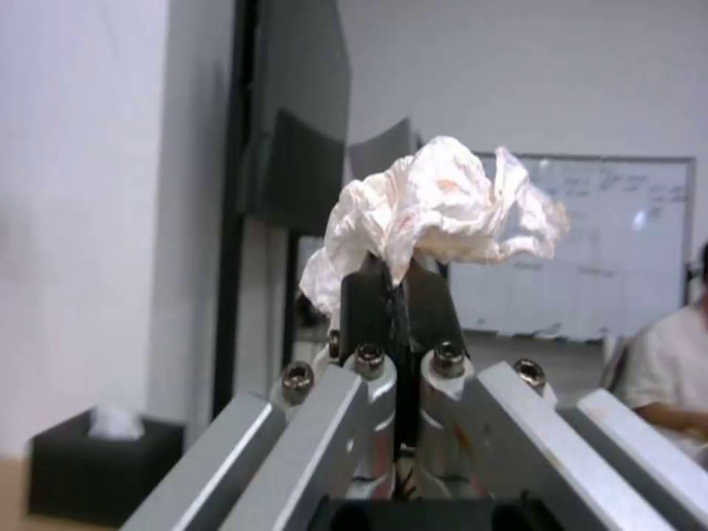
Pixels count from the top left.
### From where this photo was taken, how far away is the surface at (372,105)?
It's about 106 in away.

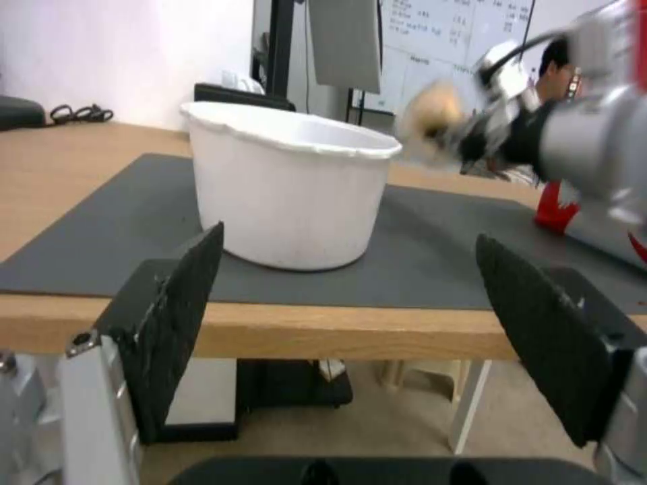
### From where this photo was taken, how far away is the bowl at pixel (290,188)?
It's about 11 in away.

